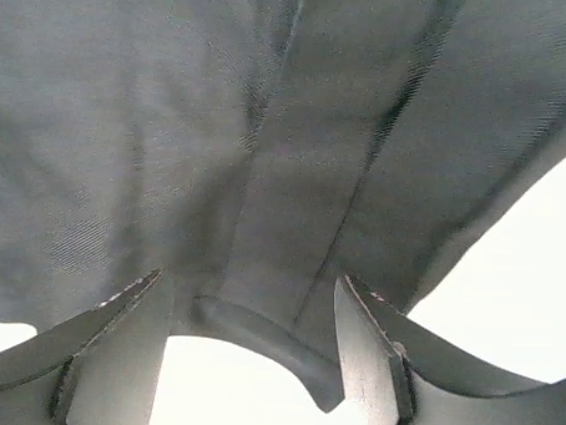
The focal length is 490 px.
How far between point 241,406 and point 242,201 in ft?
0.439

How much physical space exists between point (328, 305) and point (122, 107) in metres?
0.130

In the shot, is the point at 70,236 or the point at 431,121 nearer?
the point at 431,121

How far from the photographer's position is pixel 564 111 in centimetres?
17.4

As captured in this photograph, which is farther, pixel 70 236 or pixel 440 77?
pixel 70 236

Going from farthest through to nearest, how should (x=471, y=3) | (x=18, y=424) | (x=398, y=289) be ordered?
(x=398, y=289)
(x=471, y=3)
(x=18, y=424)

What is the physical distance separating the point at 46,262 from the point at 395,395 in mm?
232

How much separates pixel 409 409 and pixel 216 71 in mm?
156

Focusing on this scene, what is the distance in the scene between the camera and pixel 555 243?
0.647 feet

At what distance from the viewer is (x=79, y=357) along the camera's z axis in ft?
0.267

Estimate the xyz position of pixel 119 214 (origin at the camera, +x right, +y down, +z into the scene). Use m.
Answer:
(-0.080, 0.001, 0.236)

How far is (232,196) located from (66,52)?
92mm

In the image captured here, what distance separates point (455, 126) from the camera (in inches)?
7.29

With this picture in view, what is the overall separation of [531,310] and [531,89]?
0.097 meters

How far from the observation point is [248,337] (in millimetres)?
254

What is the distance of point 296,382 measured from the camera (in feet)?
0.864

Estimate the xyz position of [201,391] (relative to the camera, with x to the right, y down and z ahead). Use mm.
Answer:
(-48, 106, 282)

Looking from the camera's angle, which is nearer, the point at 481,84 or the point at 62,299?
the point at 481,84

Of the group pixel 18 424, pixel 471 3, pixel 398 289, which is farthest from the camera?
pixel 398 289

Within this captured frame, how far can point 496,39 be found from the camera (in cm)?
17.0

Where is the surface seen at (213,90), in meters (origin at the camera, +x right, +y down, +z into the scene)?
(-0.028, -0.049, 0.199)

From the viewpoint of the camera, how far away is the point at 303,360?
254mm

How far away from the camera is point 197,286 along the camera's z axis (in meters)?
0.246
